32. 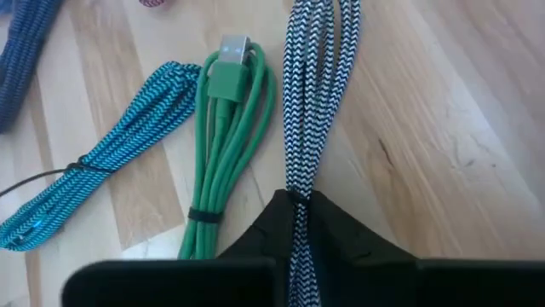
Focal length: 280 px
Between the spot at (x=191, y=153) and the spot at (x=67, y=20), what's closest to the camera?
the spot at (x=191, y=153)

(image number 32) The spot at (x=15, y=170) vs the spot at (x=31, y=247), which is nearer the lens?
the spot at (x=31, y=247)

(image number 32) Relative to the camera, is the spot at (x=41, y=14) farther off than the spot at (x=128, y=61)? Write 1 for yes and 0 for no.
1

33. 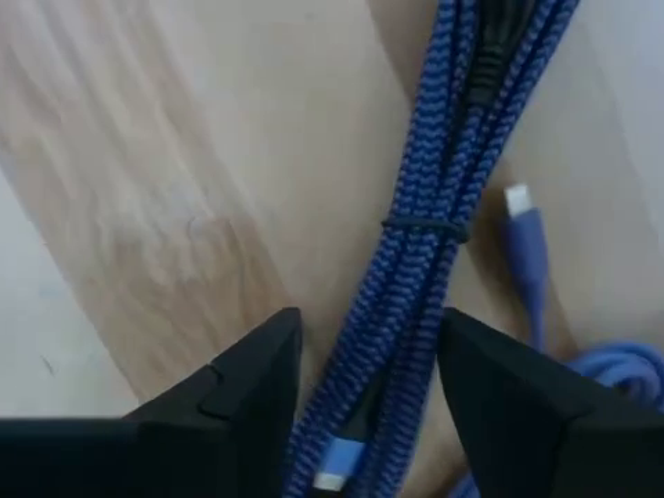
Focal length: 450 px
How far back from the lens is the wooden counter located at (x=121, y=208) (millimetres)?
about 104 mm

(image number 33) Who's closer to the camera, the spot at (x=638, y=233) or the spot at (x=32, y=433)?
the spot at (x=32, y=433)

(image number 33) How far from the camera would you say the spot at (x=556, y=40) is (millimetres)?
about 92 mm

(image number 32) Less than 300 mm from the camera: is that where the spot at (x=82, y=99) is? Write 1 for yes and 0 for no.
1

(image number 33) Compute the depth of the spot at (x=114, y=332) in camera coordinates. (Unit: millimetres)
about 109 mm

